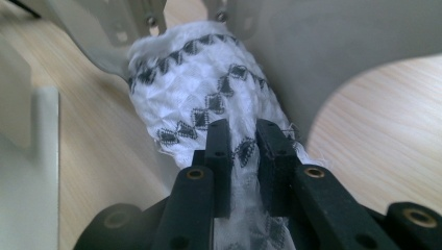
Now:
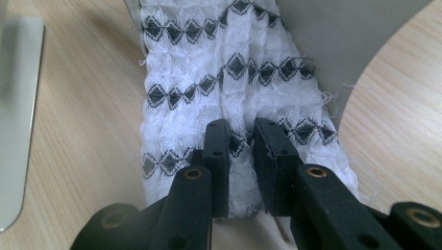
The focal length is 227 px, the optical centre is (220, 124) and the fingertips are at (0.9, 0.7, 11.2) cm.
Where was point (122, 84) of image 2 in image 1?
[129, 138]
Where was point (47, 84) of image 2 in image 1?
[66, 145]
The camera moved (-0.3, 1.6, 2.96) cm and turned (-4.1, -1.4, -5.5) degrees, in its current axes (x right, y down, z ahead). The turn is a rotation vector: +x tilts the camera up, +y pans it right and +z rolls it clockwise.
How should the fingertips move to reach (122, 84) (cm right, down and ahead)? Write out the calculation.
Match in image 1: (129, 138)
Lens distortion: small
Corrected for the turn = (129, 138) rotated by (4.1, 1.4, 5.5) degrees = (135, 113)
Parallax in y = 113 - 84 = 29 px
Pixels from centre = 113 - 124 = -11 px
Depth = (focal length * move down - pixels from centre * move ahead) / parallax = (227 * 1.6 - (-11) * 2.96) / 29 = (363.2 - (-32.56)) / 29 = 395.76 / 29 = 13.6 cm
Right of the camera = (x - centre x) * depth / focal length = (122 - 220) * 13.6 / 227 = -5.9 cm
Down from the camera = (y - centre y) * depth / focal length = (84 - 124) * 13.6 / 227 = -2.4 cm
From the fingertips = (right, down, depth) - fingertips = (-5.9, -2.4, 13.6) - (0.9, 0.7, 11.2) = (-6.8, -3.1, 2.4) cm
Is that point where the fingertips would close? no
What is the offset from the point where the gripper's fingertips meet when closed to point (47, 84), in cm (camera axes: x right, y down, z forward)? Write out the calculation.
Match in image 1: (66, 145)
Lens distortion: small
Corrected for the turn = (66, 145) rotated by (4.1, 1.4, 5.5) degrees = (74, 114)
Parallax in y = 114 - 84 = 30 px
Pixels from centre = 114 - 124 = -10 px
Depth = (focal length * move down - pixels from centre * move ahead) / parallax = (227 * 1.6 - (-10) * 2.96) / 30 = (363.2 - (-29.6)) / 30 = 392.8 / 30 = 13.1 cm
Right of the camera = (x - centre x) * depth / focal length = (47 - 220) * 13.1 / 227 = -10.0 cm
Down from the camera = (y - centre y) * depth / focal length = (84 - 124) * 13.1 / 227 = -2.3 cm
From the fingertips = (right, down, depth) - fingertips = (-10.0, -2.3, 13.1) - (0.9, 0.7, 11.2) = (-10.9, -3.0, 1.9) cm
Is that point where the fingertips would close? no
